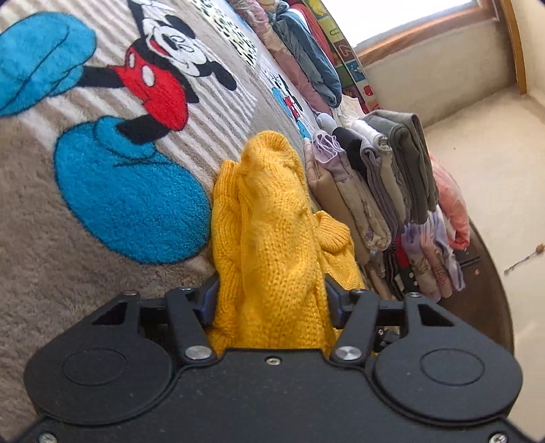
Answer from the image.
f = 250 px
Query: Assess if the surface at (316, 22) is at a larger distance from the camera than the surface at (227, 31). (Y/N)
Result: Y
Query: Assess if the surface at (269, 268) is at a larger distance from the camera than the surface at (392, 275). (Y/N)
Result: N
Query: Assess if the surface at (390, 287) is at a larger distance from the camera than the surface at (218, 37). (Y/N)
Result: Y
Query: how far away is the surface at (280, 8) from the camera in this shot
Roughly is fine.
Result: About 889 millimeters
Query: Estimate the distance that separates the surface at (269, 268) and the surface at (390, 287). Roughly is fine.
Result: About 589 millimeters
